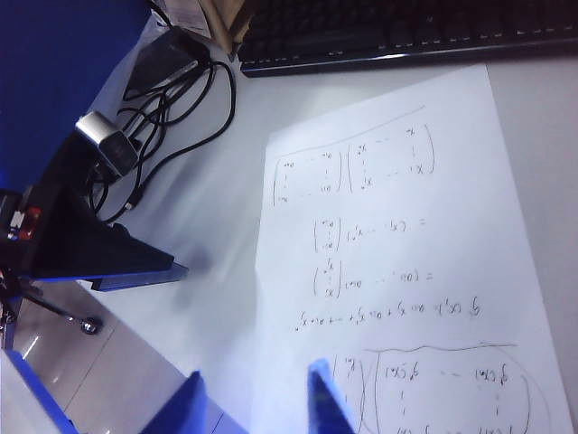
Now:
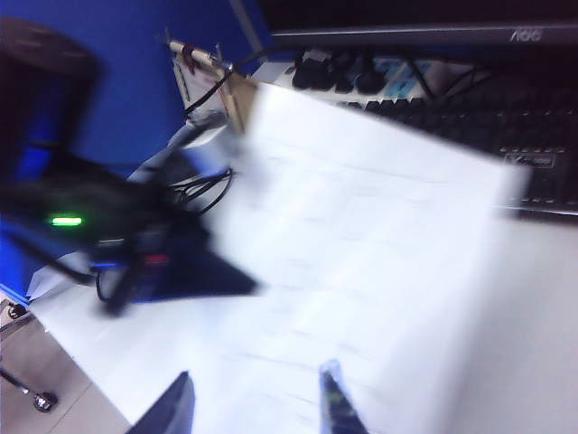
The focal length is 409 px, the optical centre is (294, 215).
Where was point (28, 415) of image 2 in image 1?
[77, 339]
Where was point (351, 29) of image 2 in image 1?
out of view
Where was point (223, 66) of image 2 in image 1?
out of view
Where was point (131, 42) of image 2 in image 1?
out of view
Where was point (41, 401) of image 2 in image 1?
[87, 326]
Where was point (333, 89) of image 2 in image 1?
out of view
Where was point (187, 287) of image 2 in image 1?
moved
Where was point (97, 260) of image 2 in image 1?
moved
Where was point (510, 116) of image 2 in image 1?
out of view
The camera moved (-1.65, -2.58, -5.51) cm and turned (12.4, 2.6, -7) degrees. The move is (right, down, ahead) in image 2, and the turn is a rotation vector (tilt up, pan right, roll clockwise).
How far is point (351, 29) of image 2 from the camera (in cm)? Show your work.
Match in image 1: out of view, so can't triangulate
Estimated depth ≈ 44.4 cm
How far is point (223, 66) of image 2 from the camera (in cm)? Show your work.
Match in image 1: out of view, so can't triangulate
Estimated depth ≈ 51.3 cm
